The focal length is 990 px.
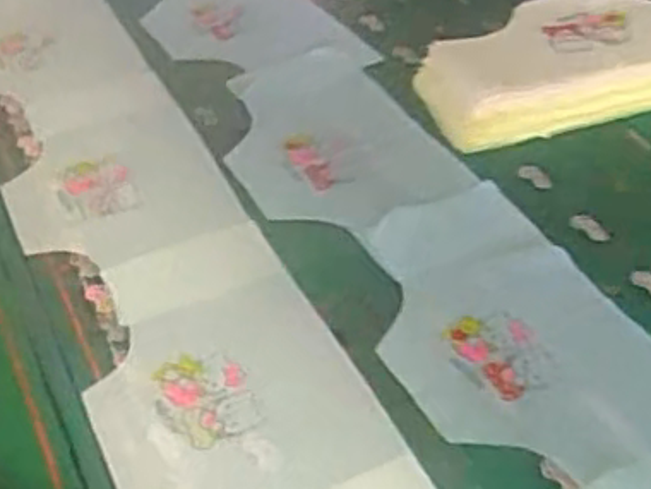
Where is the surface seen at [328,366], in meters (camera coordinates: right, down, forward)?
(0.002, 0.082, 0.668)

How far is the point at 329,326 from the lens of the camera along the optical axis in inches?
27.51

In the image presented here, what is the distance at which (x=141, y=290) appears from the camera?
0.75m

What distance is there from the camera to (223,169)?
0.88 metres

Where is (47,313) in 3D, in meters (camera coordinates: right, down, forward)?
(-0.206, 0.052, 0.761)

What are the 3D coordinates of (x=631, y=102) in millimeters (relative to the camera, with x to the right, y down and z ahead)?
(278, -130, 889)

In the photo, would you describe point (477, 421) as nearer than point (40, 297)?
Yes

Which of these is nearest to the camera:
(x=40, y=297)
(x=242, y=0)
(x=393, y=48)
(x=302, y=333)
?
(x=302, y=333)

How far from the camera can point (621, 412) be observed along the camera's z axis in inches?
24.05

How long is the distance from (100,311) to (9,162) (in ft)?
0.80

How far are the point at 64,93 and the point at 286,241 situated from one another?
334 mm

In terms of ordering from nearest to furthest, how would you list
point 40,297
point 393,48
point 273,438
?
point 273,438
point 40,297
point 393,48

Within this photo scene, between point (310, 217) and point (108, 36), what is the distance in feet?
1.28

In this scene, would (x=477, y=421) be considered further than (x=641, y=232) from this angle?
No

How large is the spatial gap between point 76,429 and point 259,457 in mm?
130

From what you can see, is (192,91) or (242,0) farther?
(242,0)

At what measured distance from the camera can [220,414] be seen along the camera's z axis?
25.47 inches

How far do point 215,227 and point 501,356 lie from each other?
267mm

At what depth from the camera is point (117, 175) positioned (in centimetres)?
86.9

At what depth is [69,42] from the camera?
3.532 ft

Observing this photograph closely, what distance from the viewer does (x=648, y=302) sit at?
69.0 centimetres

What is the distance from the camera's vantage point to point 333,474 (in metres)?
0.60

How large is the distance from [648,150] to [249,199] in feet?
1.20
